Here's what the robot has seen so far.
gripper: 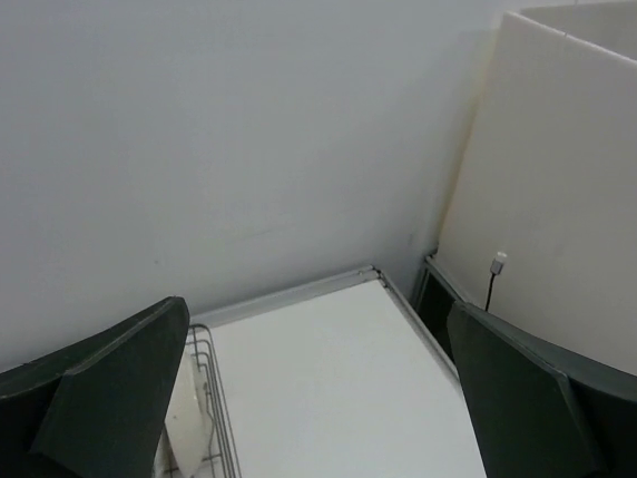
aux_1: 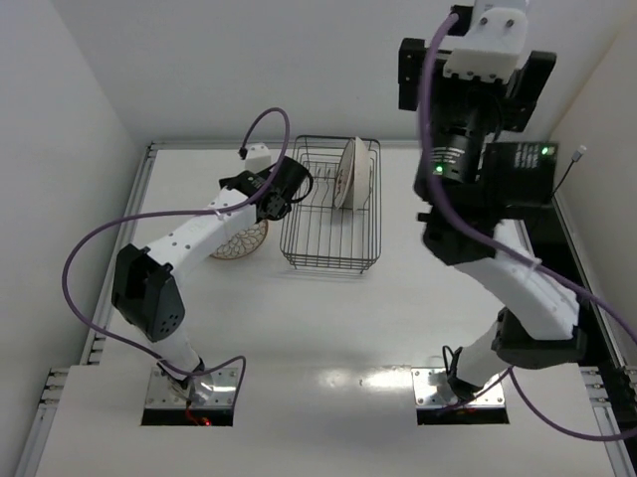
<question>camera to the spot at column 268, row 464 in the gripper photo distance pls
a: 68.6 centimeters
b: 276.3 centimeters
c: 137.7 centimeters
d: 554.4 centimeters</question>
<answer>a</answer>
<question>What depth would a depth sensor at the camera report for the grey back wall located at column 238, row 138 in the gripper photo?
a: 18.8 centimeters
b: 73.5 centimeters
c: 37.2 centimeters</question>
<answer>b</answer>
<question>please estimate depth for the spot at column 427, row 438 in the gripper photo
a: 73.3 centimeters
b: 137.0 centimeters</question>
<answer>a</answer>
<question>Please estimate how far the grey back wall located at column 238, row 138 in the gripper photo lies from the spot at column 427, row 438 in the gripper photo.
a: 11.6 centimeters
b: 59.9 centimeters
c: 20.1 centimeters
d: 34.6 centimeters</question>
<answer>b</answer>
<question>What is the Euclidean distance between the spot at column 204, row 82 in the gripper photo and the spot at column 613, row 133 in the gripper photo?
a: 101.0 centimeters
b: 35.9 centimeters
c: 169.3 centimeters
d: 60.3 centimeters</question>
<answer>d</answer>
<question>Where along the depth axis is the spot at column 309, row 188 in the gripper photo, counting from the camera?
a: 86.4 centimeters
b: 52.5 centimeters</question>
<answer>a</answer>
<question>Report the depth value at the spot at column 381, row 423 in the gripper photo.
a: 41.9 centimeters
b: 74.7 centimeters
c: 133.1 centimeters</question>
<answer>b</answer>
